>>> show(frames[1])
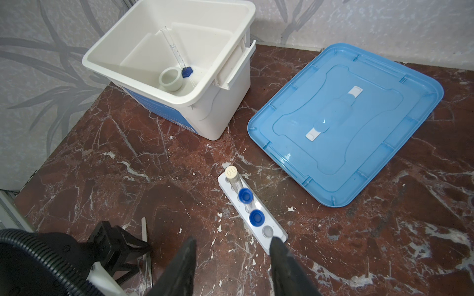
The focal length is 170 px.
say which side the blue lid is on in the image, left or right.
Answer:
right
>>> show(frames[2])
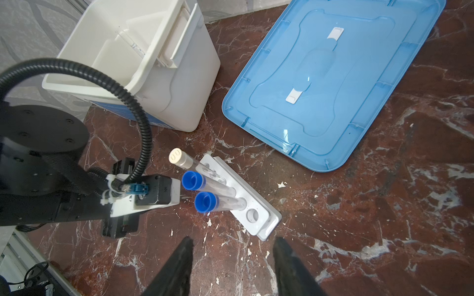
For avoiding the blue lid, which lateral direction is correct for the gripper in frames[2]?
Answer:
left
